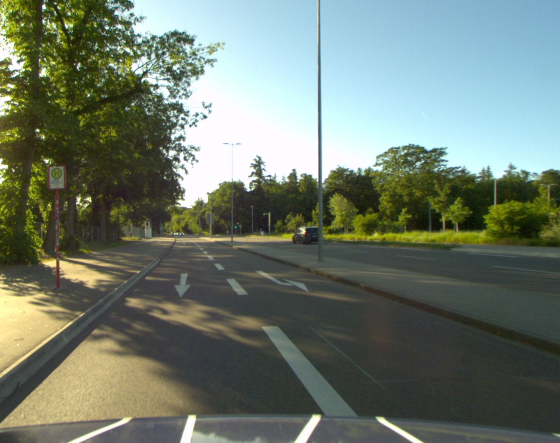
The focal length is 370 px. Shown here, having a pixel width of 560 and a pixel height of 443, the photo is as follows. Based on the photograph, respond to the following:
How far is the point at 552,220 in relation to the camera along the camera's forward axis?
28968mm

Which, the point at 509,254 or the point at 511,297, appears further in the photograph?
the point at 509,254

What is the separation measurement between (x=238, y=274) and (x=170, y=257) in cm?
1103

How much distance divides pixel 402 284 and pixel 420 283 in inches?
25.1

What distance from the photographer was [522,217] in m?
30.1

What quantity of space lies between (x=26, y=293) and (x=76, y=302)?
2.00 m

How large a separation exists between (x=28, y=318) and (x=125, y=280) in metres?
5.12

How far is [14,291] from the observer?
811 cm

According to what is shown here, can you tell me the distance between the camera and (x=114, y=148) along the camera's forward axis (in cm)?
1705

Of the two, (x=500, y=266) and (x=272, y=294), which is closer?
(x=272, y=294)

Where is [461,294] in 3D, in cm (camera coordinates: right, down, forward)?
(372, 160, 912)

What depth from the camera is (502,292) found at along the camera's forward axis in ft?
33.7

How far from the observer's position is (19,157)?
13.5 m

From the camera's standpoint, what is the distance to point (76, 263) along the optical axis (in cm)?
1579

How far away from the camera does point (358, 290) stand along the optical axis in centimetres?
988

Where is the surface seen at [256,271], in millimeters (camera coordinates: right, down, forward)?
(-1076, 1980, 14801)

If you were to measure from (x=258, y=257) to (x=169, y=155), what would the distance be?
25.0m

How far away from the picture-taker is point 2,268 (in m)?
12.1

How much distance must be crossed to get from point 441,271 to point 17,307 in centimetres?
1334

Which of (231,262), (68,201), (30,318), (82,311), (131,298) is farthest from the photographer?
(68,201)

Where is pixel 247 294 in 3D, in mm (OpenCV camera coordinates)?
(-956, 1893, 9625)

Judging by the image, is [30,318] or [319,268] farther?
[319,268]

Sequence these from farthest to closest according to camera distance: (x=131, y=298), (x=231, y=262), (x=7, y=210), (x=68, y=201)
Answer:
(x=68, y=201) → (x=231, y=262) → (x=7, y=210) → (x=131, y=298)
